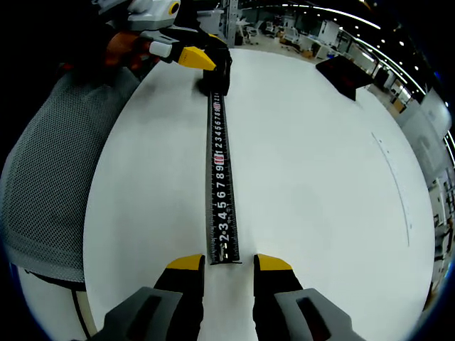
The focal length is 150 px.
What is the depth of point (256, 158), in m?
0.173
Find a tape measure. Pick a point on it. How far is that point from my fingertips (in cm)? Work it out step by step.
Where the fingertips would meet: at (233, 249), depth ~ 12.5 cm
Tape measure: at (222, 220), depth ~ 13.0 cm
Forward = object depth - fingertip depth = 13.0 - 12.5 = 0.5 cm
Right of the fingertips ~ -1.0 cm
Down from the fingertips ~ -2.6 cm
Distance = sqrt(forward**2 + right**2 + down**2) = sqrt(0.5**2 + (-1.0)**2 + (-2.6)**2) = 2.8 cm
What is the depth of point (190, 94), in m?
0.232
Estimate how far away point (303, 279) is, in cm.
11.4
